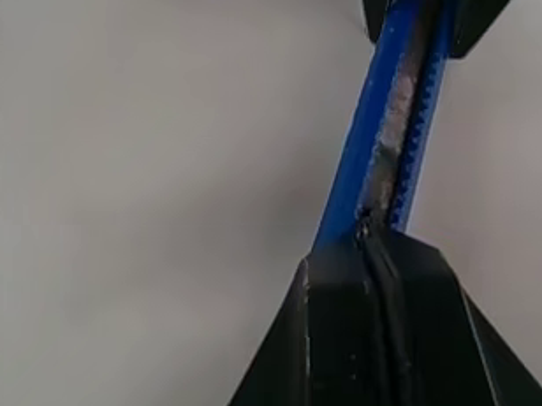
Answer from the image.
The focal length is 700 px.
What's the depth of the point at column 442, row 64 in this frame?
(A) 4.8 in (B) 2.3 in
A
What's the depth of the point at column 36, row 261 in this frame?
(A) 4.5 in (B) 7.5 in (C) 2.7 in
A
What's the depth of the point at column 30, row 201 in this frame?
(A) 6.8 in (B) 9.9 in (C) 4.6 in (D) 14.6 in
C
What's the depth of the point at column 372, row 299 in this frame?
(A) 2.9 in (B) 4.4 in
A
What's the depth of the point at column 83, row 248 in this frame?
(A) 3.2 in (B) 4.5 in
B
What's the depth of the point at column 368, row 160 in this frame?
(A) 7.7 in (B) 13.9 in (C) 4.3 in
C
